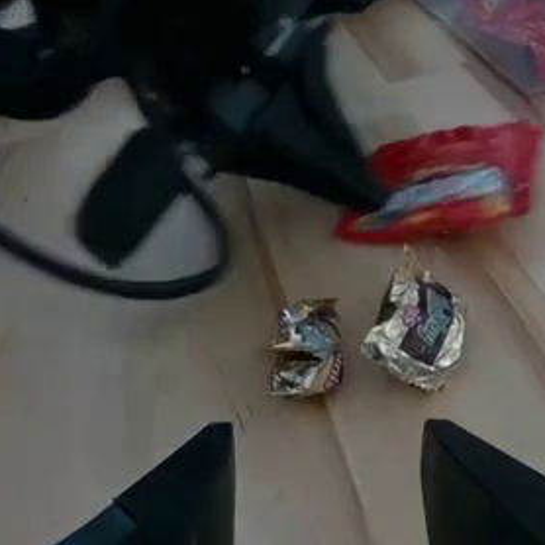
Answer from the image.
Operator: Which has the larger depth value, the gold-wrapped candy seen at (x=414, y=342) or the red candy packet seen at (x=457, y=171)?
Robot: The red candy packet.
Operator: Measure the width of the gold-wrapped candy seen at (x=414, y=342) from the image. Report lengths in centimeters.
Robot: 3 cm.
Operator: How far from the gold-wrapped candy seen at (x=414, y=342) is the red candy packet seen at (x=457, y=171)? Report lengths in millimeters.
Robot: 88 mm.
